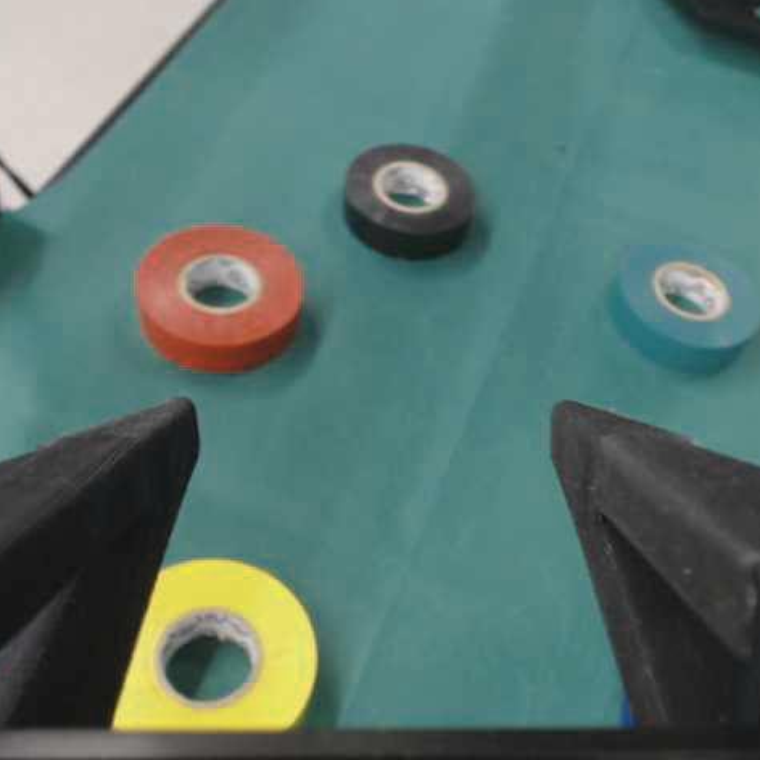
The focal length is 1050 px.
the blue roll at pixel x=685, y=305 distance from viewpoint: 19 inches
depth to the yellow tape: 14 inches
